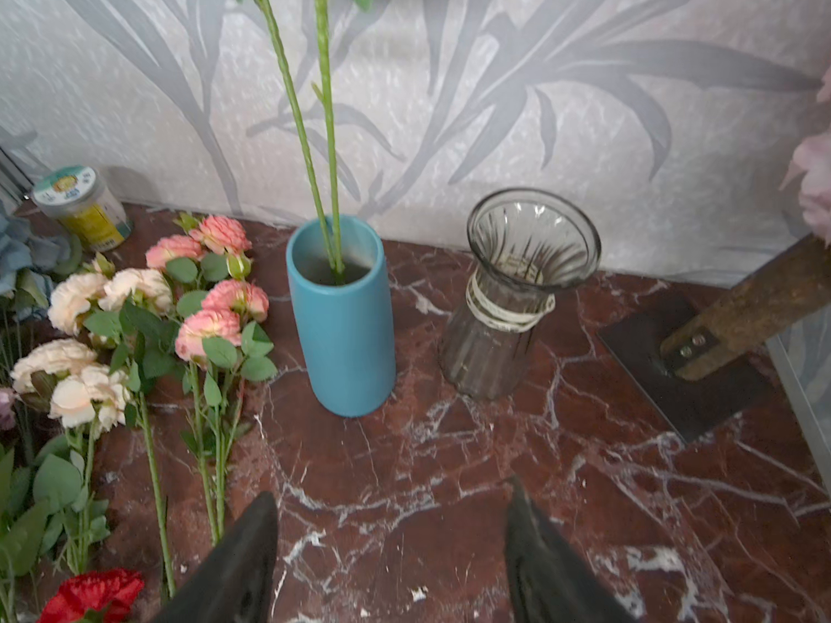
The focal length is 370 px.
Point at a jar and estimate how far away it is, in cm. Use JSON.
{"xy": [531, 235], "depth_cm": 32.1}
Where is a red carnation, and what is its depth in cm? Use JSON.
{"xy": [97, 591], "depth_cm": 29.9}
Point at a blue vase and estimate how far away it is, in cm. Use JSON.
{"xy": [344, 318], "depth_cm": 26.9}
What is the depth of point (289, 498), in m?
0.381
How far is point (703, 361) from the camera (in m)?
0.412
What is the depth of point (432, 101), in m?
0.431
